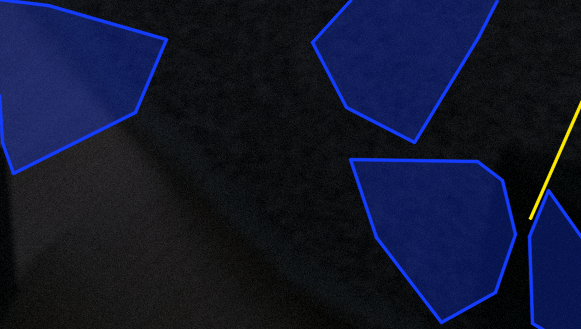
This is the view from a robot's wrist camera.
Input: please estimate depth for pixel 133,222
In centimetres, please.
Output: It's about 10.9 cm away.
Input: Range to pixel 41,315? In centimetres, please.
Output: Approximately 10.1 cm.
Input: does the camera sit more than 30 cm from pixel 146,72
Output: no
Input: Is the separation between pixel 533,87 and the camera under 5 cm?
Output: no
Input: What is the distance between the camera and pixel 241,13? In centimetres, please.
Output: 12.8 cm.
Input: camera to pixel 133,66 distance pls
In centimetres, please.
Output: Around 12.1 cm.
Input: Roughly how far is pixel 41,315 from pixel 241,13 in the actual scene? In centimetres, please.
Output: Just about 6.6 cm.
